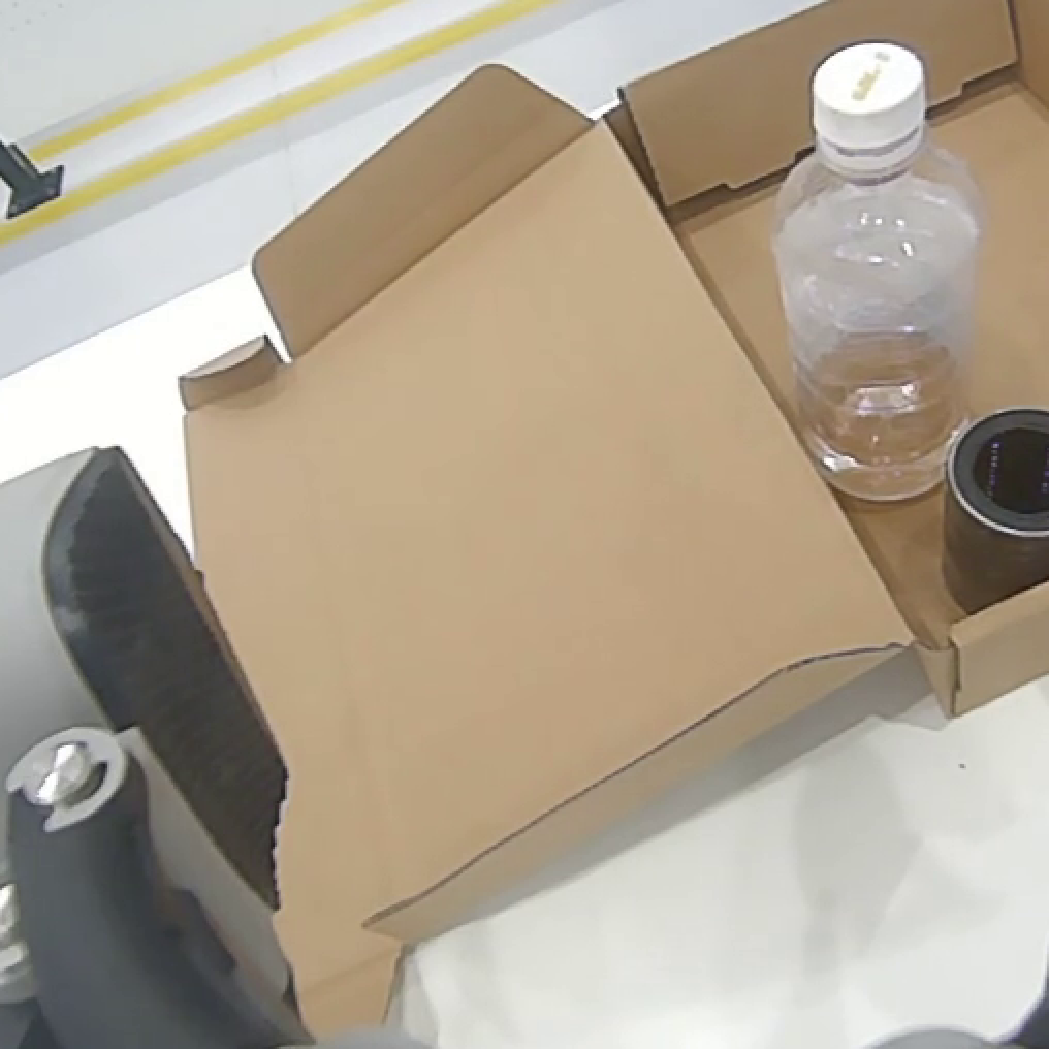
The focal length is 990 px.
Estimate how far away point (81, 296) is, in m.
2.008
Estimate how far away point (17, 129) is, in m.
2.242
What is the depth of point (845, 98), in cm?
26.4
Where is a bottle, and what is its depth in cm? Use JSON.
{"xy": [876, 236], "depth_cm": 29.5}
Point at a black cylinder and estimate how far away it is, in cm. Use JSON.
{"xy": [1023, 478], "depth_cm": 33.8}
